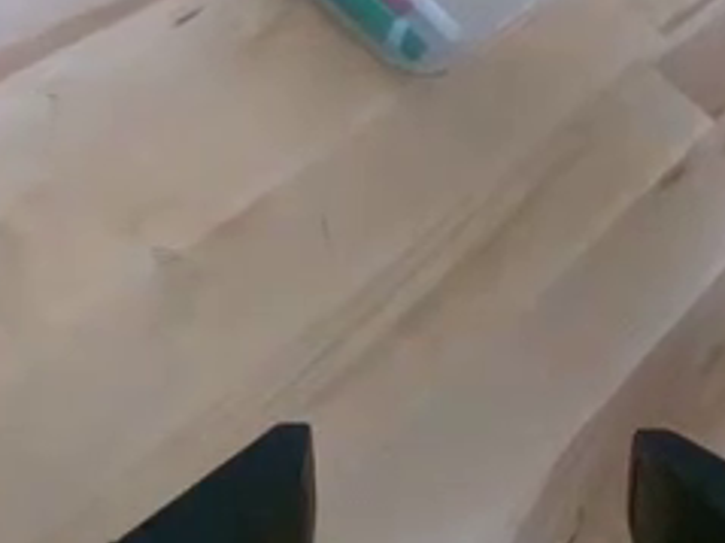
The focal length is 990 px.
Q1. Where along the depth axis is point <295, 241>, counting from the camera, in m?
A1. 0.343 m.

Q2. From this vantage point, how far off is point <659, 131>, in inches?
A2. 16.4 in.

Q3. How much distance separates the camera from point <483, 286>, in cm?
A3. 35.3 cm.

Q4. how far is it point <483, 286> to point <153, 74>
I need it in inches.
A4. 5.6 in.

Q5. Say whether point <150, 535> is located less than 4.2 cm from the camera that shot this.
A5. No.

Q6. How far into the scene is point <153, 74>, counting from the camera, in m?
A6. 0.362 m.

